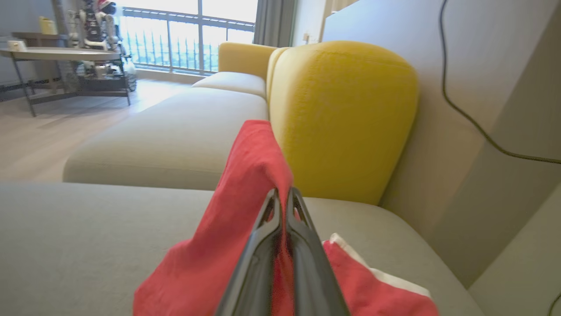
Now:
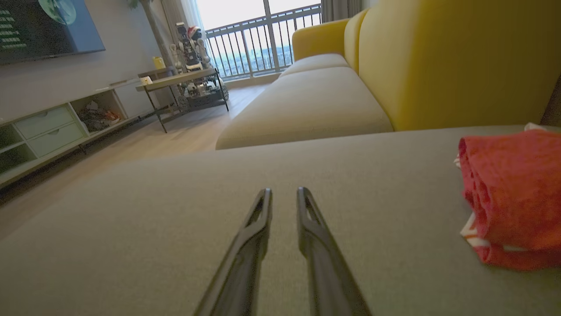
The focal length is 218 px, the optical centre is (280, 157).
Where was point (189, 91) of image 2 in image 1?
[86, 69]
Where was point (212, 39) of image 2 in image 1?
[130, 18]
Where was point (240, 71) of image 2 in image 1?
[158, 62]
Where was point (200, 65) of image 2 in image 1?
[104, 43]
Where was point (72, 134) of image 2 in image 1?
out of view
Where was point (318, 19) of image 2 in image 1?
[251, 36]
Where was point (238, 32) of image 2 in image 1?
[163, 21]
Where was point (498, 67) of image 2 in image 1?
[347, 153]
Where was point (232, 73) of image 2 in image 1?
[147, 61]
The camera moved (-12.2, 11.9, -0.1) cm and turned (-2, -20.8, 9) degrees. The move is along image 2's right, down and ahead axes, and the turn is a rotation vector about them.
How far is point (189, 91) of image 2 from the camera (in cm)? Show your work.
In image 1: (86, 69)
Lens distortion: too large to triangulate
Estimated depth ≈ 295.6 cm
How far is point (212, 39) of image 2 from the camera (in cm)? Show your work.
In image 1: (130, 18)
Lens distortion: small
Corrected for the turn = (130, 18) rotated by (2, 20.8, -9) degrees = (209, 47)
Shift in y = 47 - 39 = 8 px, too small to triangulate
Estimated depth ≈ 368.4 cm
